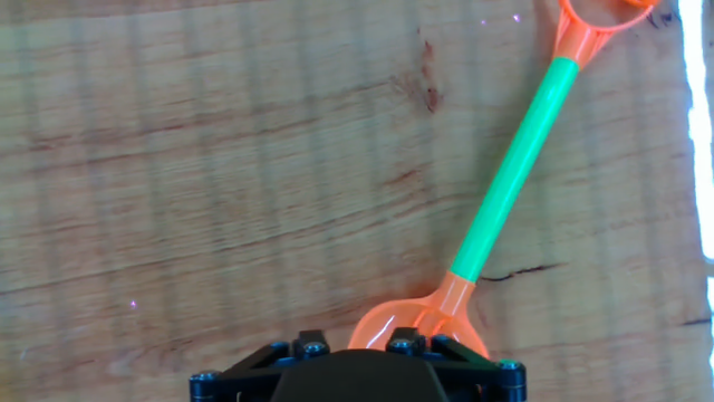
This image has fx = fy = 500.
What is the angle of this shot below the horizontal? approx. 88 degrees
